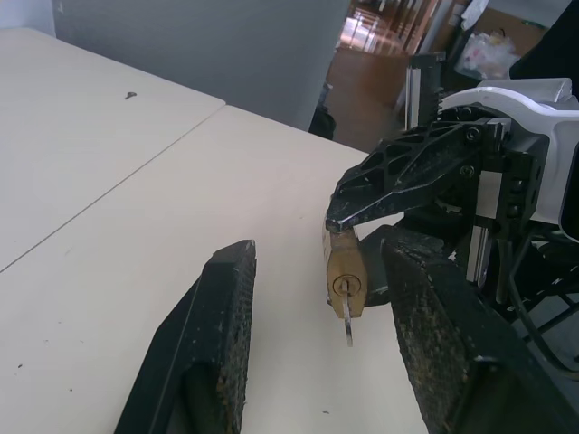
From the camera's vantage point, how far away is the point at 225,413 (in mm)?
62

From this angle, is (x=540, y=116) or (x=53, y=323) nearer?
(x=540, y=116)

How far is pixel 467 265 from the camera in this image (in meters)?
0.15

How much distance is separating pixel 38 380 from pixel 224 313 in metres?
0.20

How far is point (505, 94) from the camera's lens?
0.14 metres

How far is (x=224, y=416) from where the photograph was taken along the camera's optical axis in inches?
2.46

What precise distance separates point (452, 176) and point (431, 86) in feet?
0.14

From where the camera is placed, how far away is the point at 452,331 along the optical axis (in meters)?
0.06

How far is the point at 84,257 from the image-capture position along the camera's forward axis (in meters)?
0.27

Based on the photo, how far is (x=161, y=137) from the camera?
433 millimetres

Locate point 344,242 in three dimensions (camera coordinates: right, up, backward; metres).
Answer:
(0.014, -0.006, -0.095)

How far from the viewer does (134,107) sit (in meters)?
0.48

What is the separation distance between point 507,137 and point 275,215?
26.7 cm

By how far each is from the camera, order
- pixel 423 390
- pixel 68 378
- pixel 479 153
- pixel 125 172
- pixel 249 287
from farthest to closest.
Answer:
1. pixel 125 172
2. pixel 68 378
3. pixel 479 153
4. pixel 249 287
5. pixel 423 390

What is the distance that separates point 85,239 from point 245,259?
0.24 metres

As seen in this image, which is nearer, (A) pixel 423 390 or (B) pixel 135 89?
(A) pixel 423 390

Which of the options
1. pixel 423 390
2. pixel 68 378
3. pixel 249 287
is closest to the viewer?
pixel 423 390

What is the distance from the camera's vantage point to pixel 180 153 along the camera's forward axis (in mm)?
417

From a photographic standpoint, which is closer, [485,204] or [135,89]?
[485,204]

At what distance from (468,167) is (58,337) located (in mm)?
245

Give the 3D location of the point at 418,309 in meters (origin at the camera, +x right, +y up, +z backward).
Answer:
(0.028, -0.020, -0.077)

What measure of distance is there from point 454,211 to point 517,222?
0.02 m

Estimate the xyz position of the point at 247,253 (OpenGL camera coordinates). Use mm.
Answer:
(-12, -10, -101)
